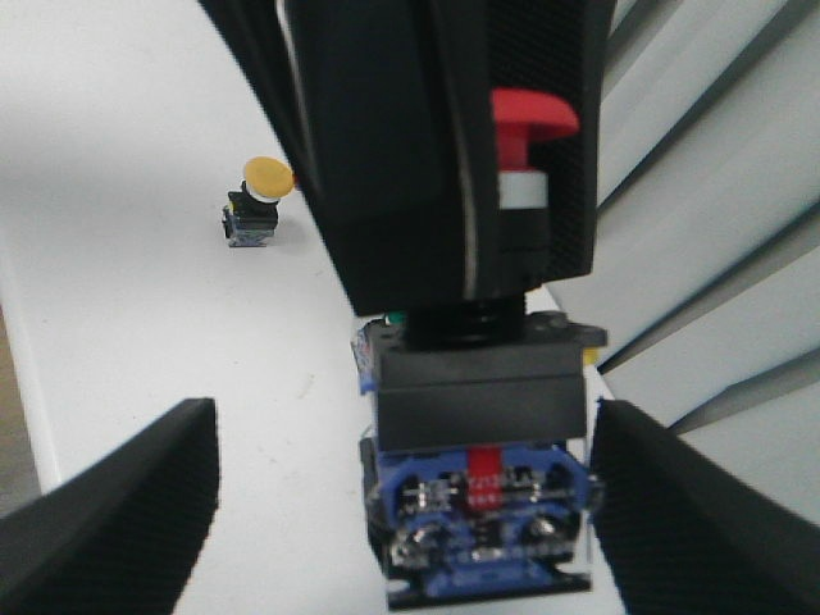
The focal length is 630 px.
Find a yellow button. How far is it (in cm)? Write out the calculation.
Position in the image: (269, 176)
Edge pixels: (245, 165), (291, 188)
Size in pixels = √((291 − 245)² + (188 − 165)²) = 51 px
Real size ≈ 3.6 cm
Distance from the camera = focal length × real size ÷ size in pixels = 630 × 3.6 ÷ 51 = 44.5 cm
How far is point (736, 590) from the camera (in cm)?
7.0
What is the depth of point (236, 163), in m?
0.562
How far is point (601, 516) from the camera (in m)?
0.111
